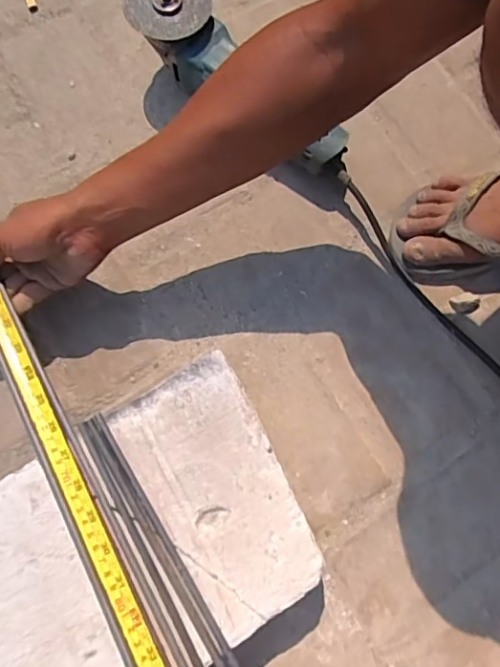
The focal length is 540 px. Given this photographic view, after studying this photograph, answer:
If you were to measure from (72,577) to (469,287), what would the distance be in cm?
44.1

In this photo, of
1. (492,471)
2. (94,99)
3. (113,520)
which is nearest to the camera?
(113,520)

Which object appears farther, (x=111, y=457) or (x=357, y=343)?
(x=357, y=343)

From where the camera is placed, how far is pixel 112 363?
53.5 cm

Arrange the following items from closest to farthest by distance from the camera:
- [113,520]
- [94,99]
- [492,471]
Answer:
1. [113,520]
2. [492,471]
3. [94,99]

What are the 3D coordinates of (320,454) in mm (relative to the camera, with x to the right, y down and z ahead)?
(67, 110, 514)

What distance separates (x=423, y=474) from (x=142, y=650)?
277mm

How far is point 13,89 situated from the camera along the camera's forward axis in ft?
1.967

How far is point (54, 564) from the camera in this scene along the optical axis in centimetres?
42.9

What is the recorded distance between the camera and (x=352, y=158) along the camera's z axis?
1.879 ft

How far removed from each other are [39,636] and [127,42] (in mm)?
577

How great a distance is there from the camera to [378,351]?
20.97 inches

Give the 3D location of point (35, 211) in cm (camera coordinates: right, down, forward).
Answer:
(-17.5, -10.2, 44.7)

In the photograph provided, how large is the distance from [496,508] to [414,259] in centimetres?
24.6

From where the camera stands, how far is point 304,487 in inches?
20.06

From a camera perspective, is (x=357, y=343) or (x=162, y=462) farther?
(x=357, y=343)

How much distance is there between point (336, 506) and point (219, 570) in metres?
0.130

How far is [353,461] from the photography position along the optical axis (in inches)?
20.19

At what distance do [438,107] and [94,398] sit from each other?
0.483 meters

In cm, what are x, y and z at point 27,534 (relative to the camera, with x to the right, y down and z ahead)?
(-16.7, 14.9, 43.3)

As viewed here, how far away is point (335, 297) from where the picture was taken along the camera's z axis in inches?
21.45

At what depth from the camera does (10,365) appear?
0.467 meters

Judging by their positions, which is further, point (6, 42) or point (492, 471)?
point (6, 42)
